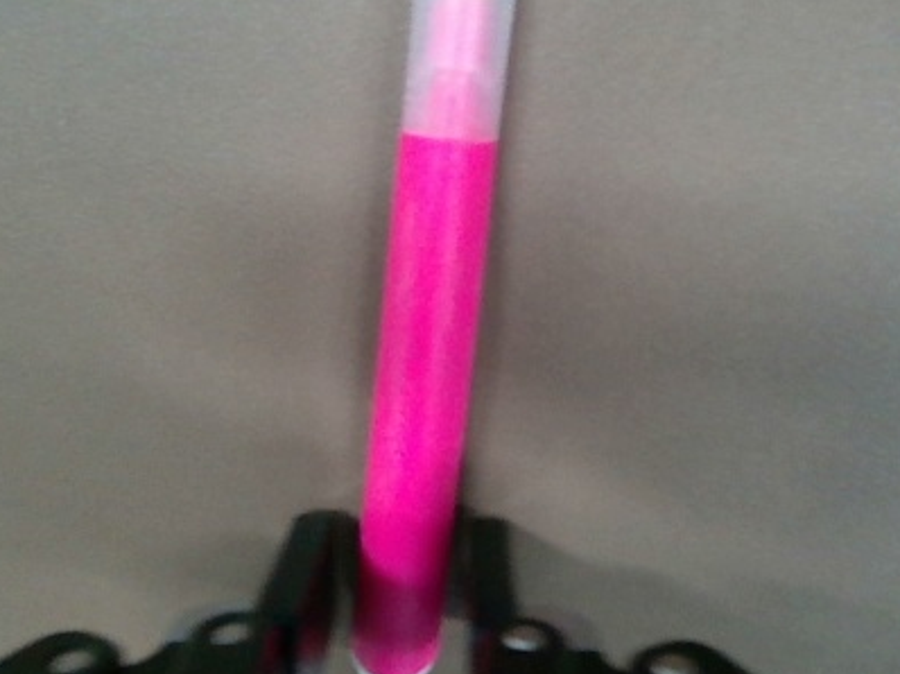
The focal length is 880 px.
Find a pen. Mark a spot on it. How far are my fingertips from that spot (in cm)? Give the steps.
Where the fingertips would meet: at (402, 573), depth ≈ 16.4 cm
Pen: at (435, 320), depth ≈ 13.5 cm
Forward = object depth - fingertip depth = 13.5 - 16.4 = -2.9 cm
Right of the fingertips ≈ 0.7 cm
Down from the fingertips ≈ -5.0 cm
Total distance = sqrt(forward^2 + right^2 + down^2) = sqrt((-2.9)^2 + 0.7^2 + (-5.0)^2) = 5.8 cm
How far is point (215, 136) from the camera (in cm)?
14.5
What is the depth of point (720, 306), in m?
0.144
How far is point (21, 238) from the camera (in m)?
0.151
